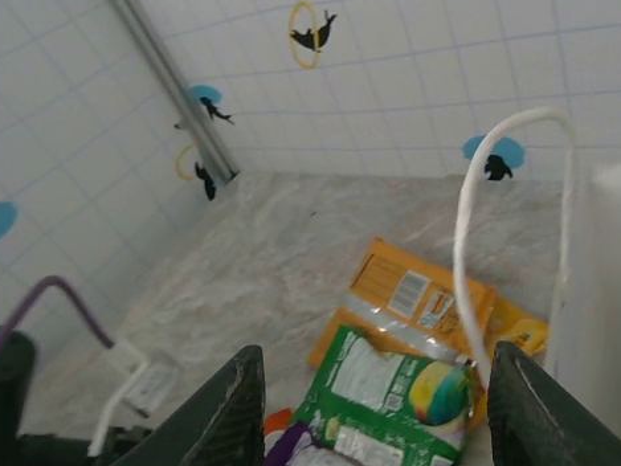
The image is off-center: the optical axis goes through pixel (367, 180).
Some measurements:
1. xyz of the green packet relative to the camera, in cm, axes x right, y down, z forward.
1.9, 19.1, 42.8
